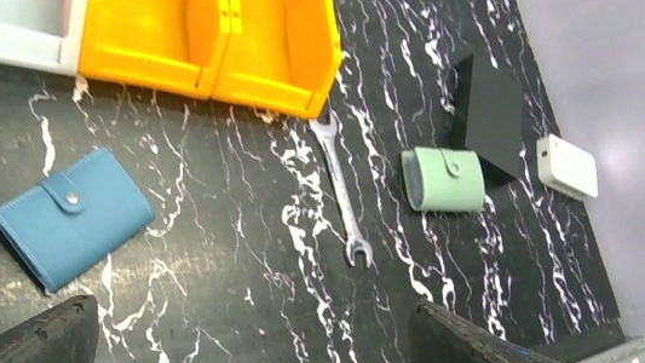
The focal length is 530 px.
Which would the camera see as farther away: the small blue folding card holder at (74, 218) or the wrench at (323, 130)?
The wrench
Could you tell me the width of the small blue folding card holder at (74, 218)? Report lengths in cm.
7.5 centimetres
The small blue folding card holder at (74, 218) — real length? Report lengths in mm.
106 millimetres
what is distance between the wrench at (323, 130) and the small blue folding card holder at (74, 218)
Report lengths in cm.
30.1 centimetres
